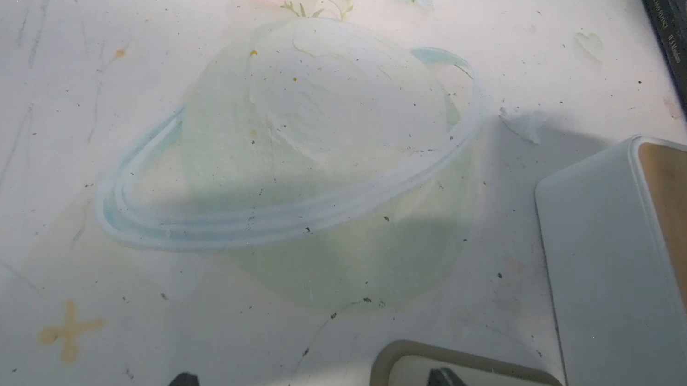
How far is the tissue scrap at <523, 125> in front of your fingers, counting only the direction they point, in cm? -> The remaining forward travel before the fingers are even with the tissue scrap at <523, 125> is 18.3 cm.
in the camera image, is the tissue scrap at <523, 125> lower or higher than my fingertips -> In the camera image, the tissue scrap at <523, 125> appears higher than the fingertips.
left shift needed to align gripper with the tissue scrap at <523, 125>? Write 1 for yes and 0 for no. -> 0
